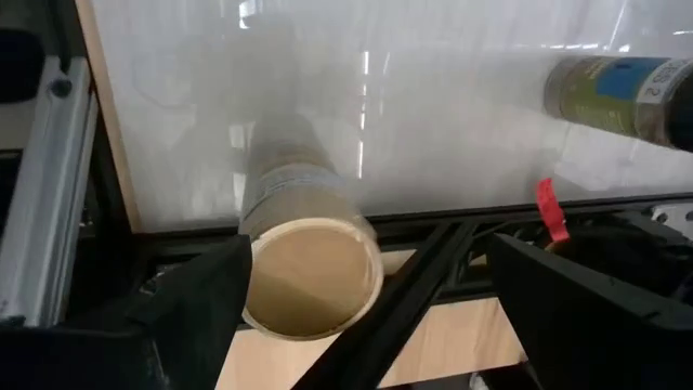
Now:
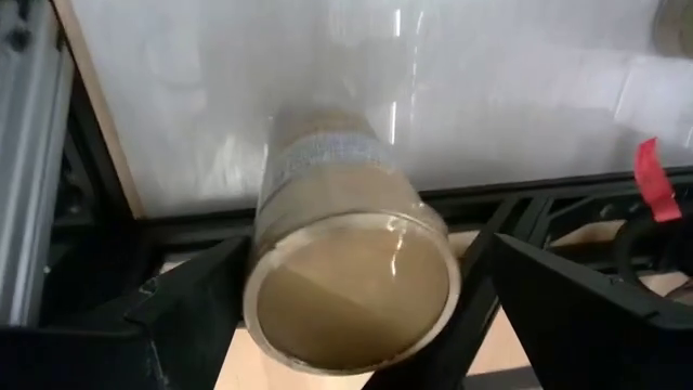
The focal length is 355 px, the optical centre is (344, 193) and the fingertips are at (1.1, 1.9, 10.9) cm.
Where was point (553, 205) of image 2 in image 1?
[478, 228]
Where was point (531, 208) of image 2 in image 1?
[459, 230]
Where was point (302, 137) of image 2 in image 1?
[277, 166]
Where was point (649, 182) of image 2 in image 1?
[547, 211]
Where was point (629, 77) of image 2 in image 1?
[532, 129]
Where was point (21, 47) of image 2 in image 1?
[63, 94]
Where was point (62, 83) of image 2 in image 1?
[90, 123]
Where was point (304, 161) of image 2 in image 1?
[280, 184]
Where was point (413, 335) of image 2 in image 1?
[350, 311]
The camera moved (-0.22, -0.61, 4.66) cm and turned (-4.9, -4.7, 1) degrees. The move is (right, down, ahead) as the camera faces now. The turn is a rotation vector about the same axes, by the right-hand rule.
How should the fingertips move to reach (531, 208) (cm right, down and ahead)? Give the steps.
Same point in image 1: (459, 230)
Lens distortion: small
Corrected for the turn = (459, 230) rotated by (4.9, 4.7, -1) degrees = (492, 198)
Shift in x = 492 - 531 = -39 px
Pixels from centre = 492 - 344 = 148 px
Depth = (focal length · move right - pixels from centre · move ahead) / shift = (355 · (-0.22) - 148 · 4.66) / (-39) = (-78.1 - 689.68) / (-39) = -767.78 / (-39) = 19.7 cm
Right of the camera = (x - centre x) · depth / focal length = (531 - 344) · 19.7 / 355 = 10.4 cm
Down from the camera = (y - centre y) · depth / focal length = (208 - 193) · 19.7 / 355 = 0.8 cm
From the fingertips = (right, down, depth) - fingertips = (10.4, 0.8, 19.7) - (1.1, 1.9, 10.9) = (9.3, -1.1, 8.8) cm
If I closed now, would that point be between the fingertips? no
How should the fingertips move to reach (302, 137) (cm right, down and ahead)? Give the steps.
Same point in image 1: (277, 166)
Lens distortion: small
Corrected for the turn = (277, 166) rotated by (4.9, 4.7, -1) degrees = (306, 137)
Shift in x = 306 - 302 = 4 px, too small to triangulate
Estimated depth ≈ 13.9 cm
Right of the camera = (x - centre x) · depth / focal length = (302 - 344) · 13.9 / 355 = -1.6 cm
Down from the camera = (y - centre y) · depth / focal length = (137 - 193) · 13.9 / 355 = -2.2 cm
From the fingertips = (right, down, depth) - fingertips = (-1.6, -2.2, 13.9) - (1.1, 1.9, 10.9) = (-2.7, -4.1, 3.0) cm
If I closed now, would that point be between the fingertips? no
